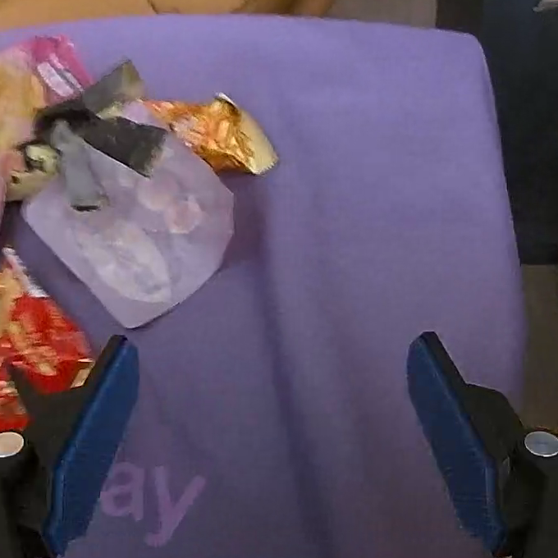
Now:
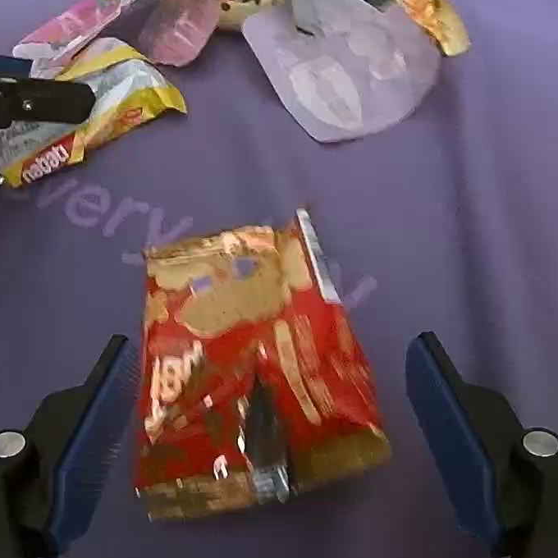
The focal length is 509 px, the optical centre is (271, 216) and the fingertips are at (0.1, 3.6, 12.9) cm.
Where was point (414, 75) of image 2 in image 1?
[214, 222]
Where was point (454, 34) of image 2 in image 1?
[258, 147]
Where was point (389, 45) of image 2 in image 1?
[181, 193]
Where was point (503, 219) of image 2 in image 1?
[332, 378]
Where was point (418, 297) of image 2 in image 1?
[247, 493]
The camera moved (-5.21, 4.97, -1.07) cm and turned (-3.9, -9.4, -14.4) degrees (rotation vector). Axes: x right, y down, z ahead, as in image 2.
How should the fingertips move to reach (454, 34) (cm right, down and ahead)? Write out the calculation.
Same point in image 1: (258, 147)
Lens distortion: too large to triangulate
Depth ≈ 23.3 cm
Right of the camera ≈ 9.2 cm
Down from the camera ≈ -9.2 cm
From the fingertips = (right, down, depth) - fingertips = (9.2, -9.2, 23.3) - (0.1, 3.6, 12.9) = (9.1, -12.8, 10.4) cm
Would closing now pinch that exact spot? no
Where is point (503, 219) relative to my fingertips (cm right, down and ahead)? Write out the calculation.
Same point in image 1: (332, 378)
Lens distortion: large, but it mostly cancels out here
Corrected for the turn = (332, 378) rotated by (3.9, 9.4, 14.4) degrees = (377, 365)
Parallax in y = 365 - 219 = 146 px
Pixels from centre = 365 - 216 = 149 px
Depth = (focal length * move down - pixels from centre * move ahead) / parallax = (509 * 4.97 - 149 * (-1.07)) / 146 = (2529.73 - (-159.43)) / 146 = 2689.16 / 146 = 18.4 cm
Right of the camera ≈ 9.0 cm
Down from the camera ≈ 0.1 cm
From the fingertips = (right, down, depth) - fingertips = (9.0, 0.1, 18.4) - (0.1, 3.6, 12.9) = (8.9, -3.5, 5.5) cm
Would closing now pinch that exact spot? no
